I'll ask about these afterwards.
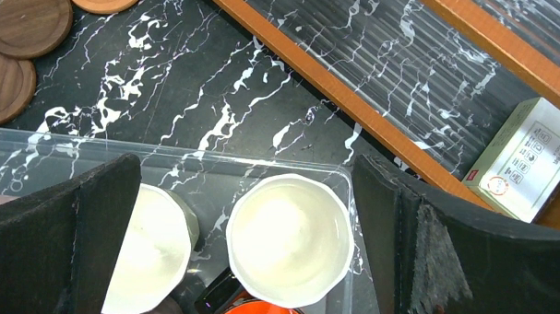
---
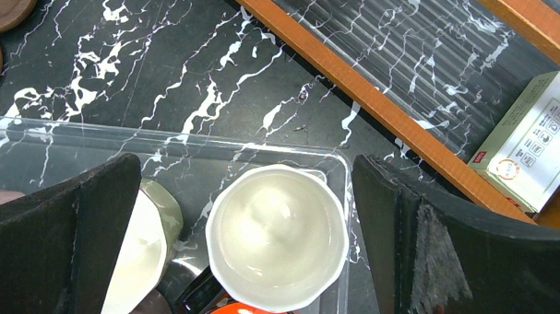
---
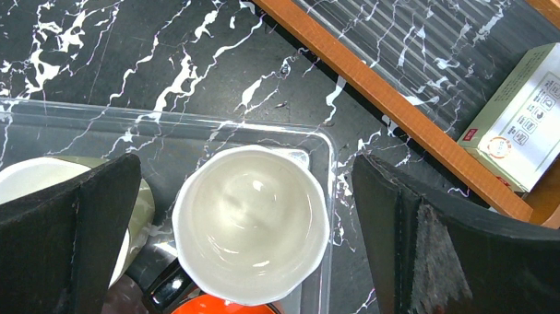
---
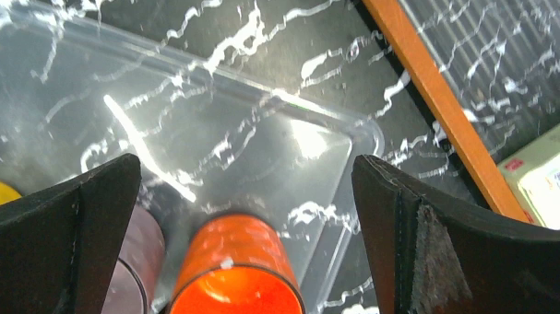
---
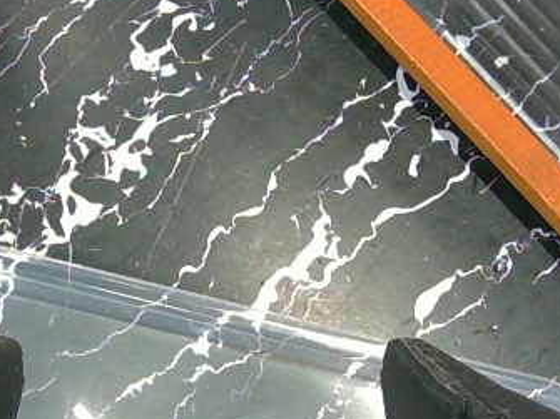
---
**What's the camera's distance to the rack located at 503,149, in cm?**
It's roughly 28.7 cm from the lens.

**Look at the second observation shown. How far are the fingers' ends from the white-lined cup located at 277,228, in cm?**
The white-lined cup located at 277,228 is 9.9 cm away.

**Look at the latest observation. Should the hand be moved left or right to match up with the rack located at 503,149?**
right

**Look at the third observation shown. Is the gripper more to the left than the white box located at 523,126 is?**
yes

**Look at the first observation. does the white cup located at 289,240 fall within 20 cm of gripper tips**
yes

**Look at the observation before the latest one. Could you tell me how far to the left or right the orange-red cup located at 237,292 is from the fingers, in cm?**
1.4 cm left or so.

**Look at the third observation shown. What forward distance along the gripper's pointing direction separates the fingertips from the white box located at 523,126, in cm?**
9.0 cm.

